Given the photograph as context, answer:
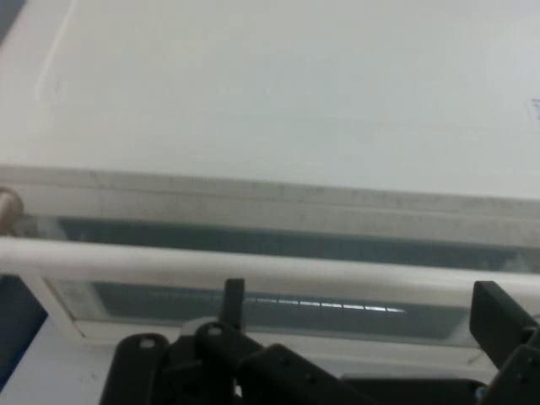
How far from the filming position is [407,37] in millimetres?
402

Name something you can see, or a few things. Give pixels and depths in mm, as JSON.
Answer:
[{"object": "handle", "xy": [253, 263], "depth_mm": 301}]

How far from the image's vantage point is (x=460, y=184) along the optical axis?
0.321 m

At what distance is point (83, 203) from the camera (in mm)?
344

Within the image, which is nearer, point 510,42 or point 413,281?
point 413,281

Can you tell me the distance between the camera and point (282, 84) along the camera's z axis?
1.207 feet

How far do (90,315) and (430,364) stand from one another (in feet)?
1.127

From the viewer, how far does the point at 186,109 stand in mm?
353

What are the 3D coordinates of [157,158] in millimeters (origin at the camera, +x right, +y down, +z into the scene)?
(-73, -28, 328)

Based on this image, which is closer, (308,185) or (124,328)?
(308,185)

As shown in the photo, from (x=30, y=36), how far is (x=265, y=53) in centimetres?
17.9

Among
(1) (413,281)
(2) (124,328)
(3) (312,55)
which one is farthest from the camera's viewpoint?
(2) (124,328)

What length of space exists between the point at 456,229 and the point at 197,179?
0.173 m

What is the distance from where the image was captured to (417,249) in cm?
35.8

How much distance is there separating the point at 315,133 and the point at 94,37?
0.190 metres

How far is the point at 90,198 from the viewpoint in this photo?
340 mm

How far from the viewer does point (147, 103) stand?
0.355 m

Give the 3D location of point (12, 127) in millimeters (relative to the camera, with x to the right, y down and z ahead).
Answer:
(-170, -49, 340)
